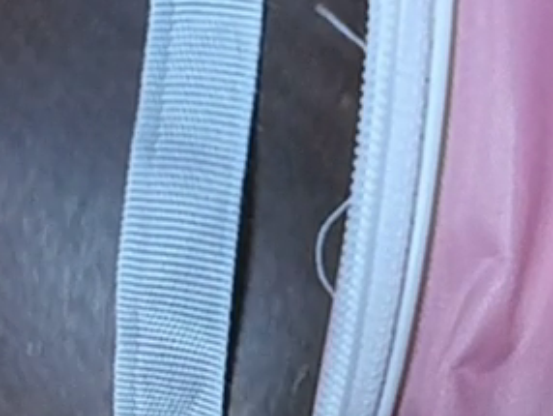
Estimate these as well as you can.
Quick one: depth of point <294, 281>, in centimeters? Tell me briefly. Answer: Point <294, 281> is at a depth of 9.9 centimeters.
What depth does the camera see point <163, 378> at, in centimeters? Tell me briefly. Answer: The distance from the camera to point <163, 378> is 10.3 centimeters.
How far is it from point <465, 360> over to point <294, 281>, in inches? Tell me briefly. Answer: The vector from point <465, 360> to point <294, 281> has a length of 1.1 inches.
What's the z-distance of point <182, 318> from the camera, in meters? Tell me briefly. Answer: The range from the camera to point <182, 318> is 0.102 meters.
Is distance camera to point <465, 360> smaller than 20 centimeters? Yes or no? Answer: yes
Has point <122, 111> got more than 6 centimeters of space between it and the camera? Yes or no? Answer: yes
